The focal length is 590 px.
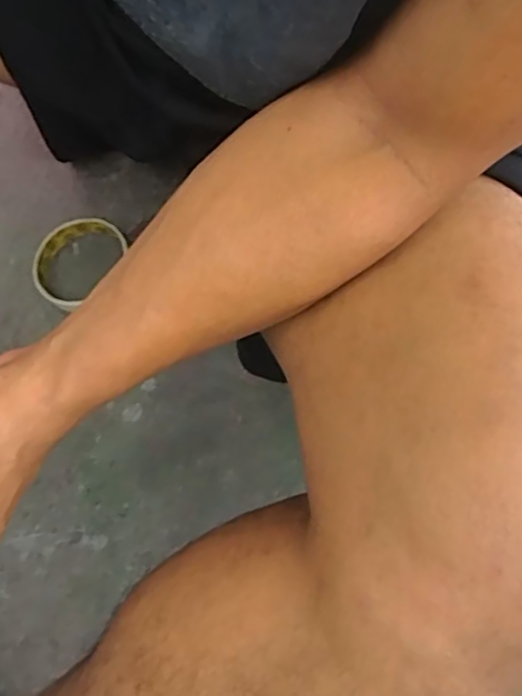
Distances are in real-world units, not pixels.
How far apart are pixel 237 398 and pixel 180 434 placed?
52mm

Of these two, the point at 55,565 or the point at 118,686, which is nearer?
the point at 118,686

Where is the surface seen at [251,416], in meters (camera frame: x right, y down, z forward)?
(-0.004, 0.054, 0.473)

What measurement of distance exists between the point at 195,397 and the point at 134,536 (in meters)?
0.113

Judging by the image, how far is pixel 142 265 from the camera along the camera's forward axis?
0.287m

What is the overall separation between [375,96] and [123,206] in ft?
1.211

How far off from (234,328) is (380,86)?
4.99 inches

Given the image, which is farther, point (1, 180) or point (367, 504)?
point (1, 180)

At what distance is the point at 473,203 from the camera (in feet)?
0.900

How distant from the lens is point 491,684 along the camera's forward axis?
192 millimetres

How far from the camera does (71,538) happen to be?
0.467 metres

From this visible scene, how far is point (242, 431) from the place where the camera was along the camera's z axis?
469 mm

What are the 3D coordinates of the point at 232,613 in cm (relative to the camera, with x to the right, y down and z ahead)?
(-1.0, 11.1, 24.9)

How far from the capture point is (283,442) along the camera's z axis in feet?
1.529

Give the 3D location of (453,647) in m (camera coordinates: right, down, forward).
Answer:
(0.066, 0.102, 0.192)

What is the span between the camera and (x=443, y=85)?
20.5 cm

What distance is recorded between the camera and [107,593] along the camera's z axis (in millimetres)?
449

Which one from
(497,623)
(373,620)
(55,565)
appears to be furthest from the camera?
(55,565)

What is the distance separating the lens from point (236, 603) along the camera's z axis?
0.823 feet

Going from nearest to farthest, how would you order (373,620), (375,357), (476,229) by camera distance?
1. (373,620)
2. (375,357)
3. (476,229)

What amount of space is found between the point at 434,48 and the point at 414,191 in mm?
60

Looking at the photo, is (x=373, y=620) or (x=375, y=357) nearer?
(x=373, y=620)

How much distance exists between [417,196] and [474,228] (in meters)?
0.037
